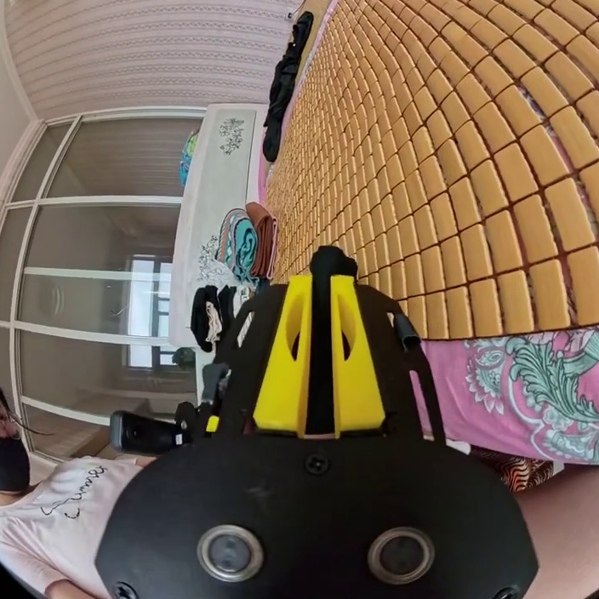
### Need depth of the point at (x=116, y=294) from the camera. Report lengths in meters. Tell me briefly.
Around 1.333 m.

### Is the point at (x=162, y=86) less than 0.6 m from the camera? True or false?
False

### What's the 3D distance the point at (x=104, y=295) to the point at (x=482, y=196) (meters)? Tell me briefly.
It comes to 1.846 m.

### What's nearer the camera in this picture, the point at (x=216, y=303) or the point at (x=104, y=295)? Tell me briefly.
I'd say the point at (x=216, y=303).

